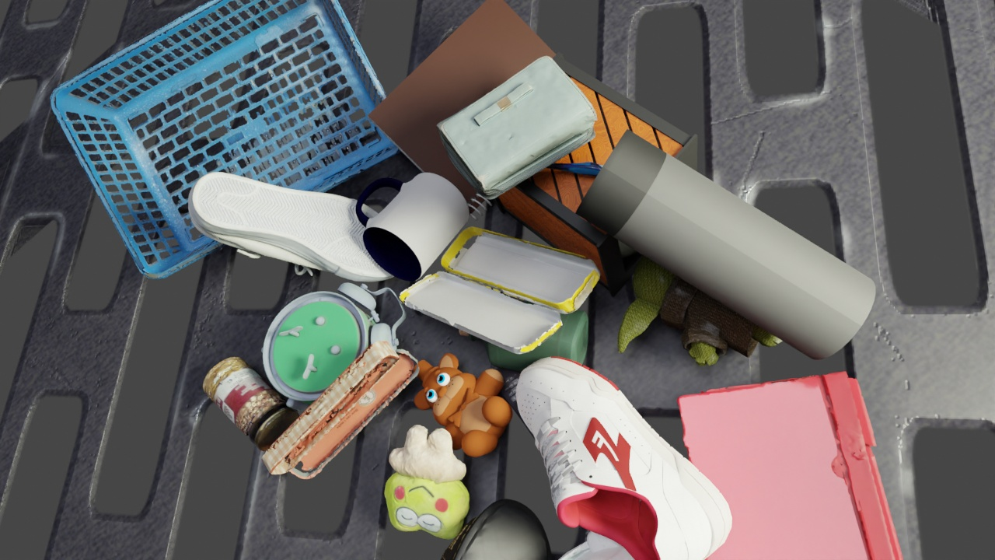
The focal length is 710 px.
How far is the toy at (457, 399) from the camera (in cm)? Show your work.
Endpoints: (454, 356), (454, 449)
True size ~ 9.7 cm
Apparent size = 449 - 356 = 93 px
Depth = focal length * true size / apparent size = 710 * 9.7 / 93 = 74.1 cm
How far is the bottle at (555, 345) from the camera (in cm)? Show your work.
Endpoints: (490, 363), (589, 326)
True size ~ 10.9 cm
Apparent size = sqrt((589 - 490)**2 + (363 - 326)**2) = 106 px
Depth = focal length * true size / apparent size = 710 * 10.9 / 106 = 73.0 cm
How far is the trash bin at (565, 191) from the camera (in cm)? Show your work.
Endpoints: (631, 100), (548, 244)
True size ~ 17.4 cm
Apparent size = sqrt((631 - 548)**2 + (244 - 100)**2) = 166 px
Depth = focal length * true size / apparent size = 710 * 17.4 / 166 = 74.4 cm
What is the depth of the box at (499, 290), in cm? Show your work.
Endpoints: (400, 298), (599, 273)
True size ~ 20.8 cm
Apparent size = sqrt((599 - 400)**2 + (298 - 273)**2) = 201 px
Depth = focal length * true size / apparent size = 710 * 20.8 / 201 = 73.5 cm
